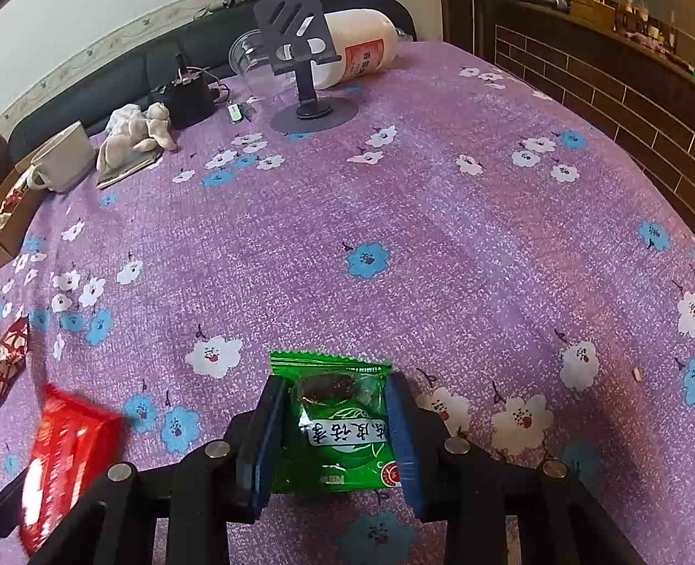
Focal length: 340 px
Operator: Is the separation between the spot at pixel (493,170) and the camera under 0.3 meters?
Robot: Yes.
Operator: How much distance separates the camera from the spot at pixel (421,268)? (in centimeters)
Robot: The spot at pixel (421,268) sits about 15.9 centimeters away.
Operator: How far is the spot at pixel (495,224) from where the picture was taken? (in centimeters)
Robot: 16.6 centimeters or so.
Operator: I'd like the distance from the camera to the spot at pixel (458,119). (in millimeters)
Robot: Looks like 239 millimeters.
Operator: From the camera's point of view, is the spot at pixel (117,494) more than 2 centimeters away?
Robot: Yes.
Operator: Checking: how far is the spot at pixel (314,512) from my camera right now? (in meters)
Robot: Looks like 0.099 meters.
